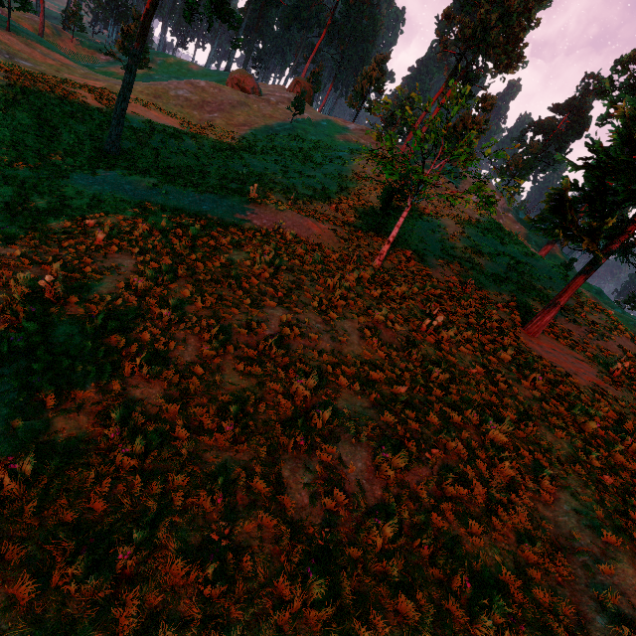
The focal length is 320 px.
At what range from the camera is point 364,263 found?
15062 millimetres

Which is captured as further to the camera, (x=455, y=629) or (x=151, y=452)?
(x=151, y=452)

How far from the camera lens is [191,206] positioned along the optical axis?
15.5 metres

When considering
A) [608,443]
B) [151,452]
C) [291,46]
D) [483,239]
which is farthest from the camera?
[291,46]

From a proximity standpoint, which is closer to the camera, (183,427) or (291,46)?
(183,427)

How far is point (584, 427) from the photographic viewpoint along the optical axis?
8555 millimetres

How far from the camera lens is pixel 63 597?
3.66m

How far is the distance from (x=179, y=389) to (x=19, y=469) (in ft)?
8.05

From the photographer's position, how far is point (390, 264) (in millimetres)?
16094

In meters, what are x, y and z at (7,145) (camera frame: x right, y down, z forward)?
(-15.43, -8.56, 15.80)

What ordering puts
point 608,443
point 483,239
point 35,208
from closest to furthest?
point 608,443
point 35,208
point 483,239

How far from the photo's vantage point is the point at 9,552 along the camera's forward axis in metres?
3.95

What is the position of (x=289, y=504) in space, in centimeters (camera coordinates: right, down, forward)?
(-45, 298, 509)

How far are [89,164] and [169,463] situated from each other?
19.1m

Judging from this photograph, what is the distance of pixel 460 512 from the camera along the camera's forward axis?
5680 mm

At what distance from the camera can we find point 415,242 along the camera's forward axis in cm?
2105

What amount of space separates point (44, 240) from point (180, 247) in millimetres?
3935

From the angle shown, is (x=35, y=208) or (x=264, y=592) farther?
(x=35, y=208)

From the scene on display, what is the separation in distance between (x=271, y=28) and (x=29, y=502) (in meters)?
97.1

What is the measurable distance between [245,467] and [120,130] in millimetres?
22164

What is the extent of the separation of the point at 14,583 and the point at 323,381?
538 centimetres

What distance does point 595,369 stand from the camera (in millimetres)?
13344

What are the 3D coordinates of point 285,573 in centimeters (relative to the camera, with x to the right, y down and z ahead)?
(-45, 355, 441)
